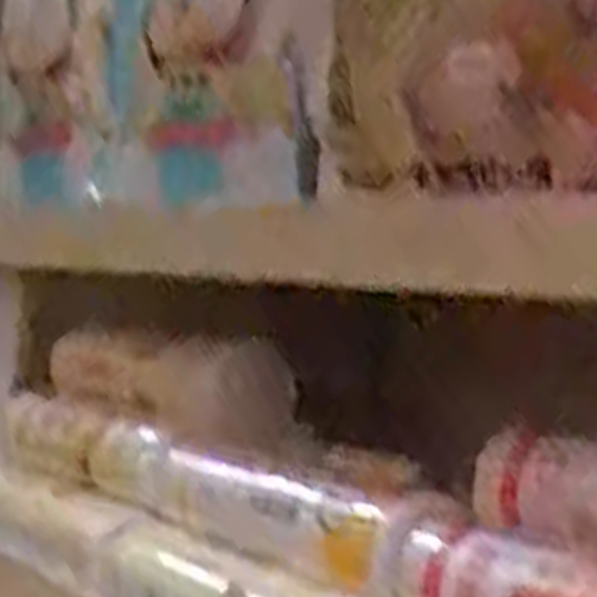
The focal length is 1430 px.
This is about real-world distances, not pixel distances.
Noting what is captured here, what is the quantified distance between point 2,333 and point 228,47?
2.696ft

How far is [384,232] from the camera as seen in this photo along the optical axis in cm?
69.9

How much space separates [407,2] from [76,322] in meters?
0.44

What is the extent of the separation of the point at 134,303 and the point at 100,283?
27mm

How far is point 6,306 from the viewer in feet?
4.71

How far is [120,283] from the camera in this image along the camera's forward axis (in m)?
0.93

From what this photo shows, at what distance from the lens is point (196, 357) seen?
996 mm

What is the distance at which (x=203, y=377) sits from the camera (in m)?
1.01

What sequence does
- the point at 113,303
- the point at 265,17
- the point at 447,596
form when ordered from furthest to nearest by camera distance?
the point at 113,303 → the point at 265,17 → the point at 447,596

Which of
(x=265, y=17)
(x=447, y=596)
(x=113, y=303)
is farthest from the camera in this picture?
(x=113, y=303)

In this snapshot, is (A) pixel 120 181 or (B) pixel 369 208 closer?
(B) pixel 369 208

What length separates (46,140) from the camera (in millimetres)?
1020

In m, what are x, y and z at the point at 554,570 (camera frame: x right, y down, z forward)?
(0.113, 0.120, 0.637)

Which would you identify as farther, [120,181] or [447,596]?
[120,181]

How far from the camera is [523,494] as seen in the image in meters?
0.70

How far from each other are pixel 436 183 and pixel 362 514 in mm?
187

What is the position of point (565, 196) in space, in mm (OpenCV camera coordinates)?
(108, -41, 597)

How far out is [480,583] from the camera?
0.66 metres

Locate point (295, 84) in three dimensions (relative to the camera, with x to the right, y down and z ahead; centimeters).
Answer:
(-0.2, -11.2, 75.7)

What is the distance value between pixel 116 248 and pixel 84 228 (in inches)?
1.42

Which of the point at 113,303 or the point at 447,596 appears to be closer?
the point at 447,596

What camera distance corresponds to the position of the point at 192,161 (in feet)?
3.02

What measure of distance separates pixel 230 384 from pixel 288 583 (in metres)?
0.28
